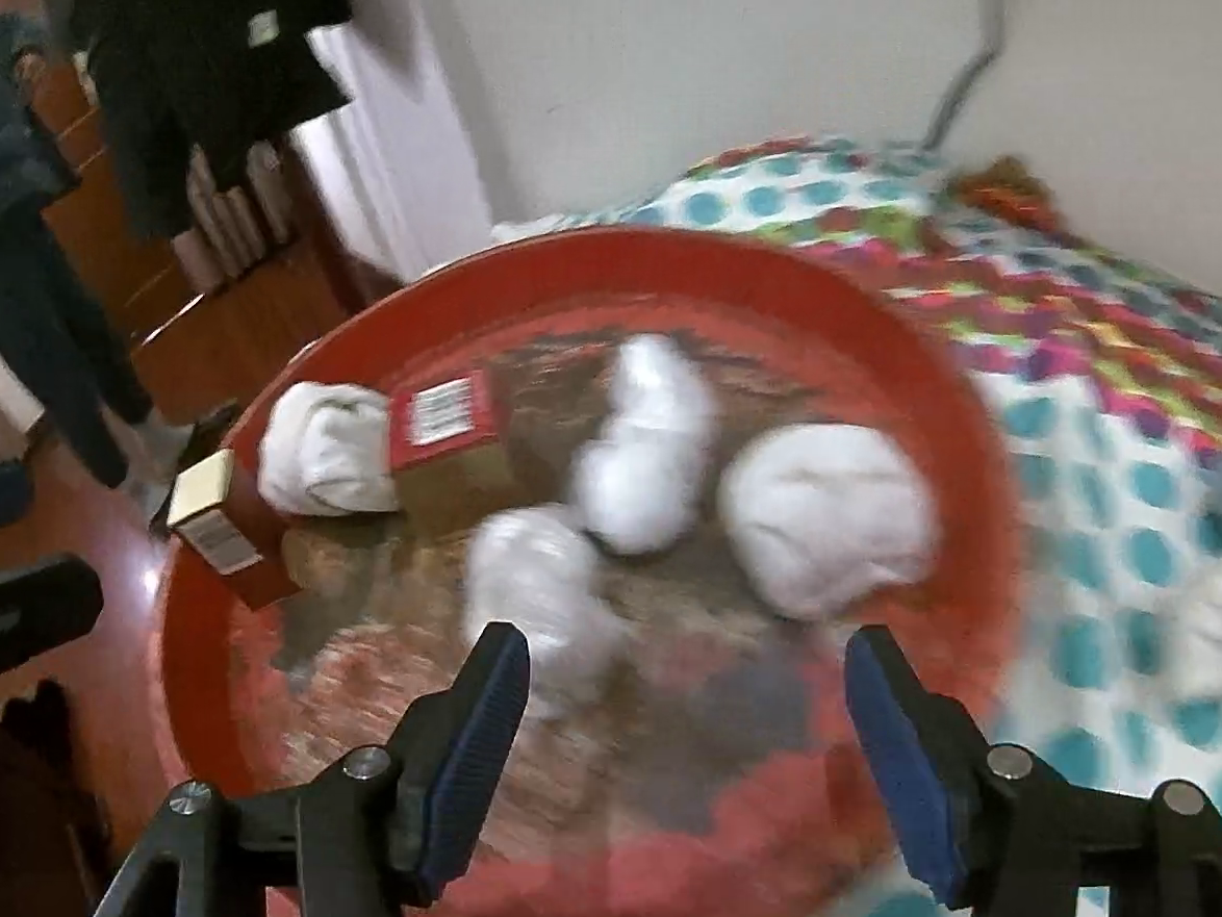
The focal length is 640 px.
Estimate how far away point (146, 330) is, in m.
1.840
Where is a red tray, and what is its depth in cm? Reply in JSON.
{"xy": [637, 909], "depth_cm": 14.3}
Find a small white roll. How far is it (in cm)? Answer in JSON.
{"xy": [829, 513], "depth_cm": 17.4}
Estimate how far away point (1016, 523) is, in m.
0.166
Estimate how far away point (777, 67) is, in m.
0.413
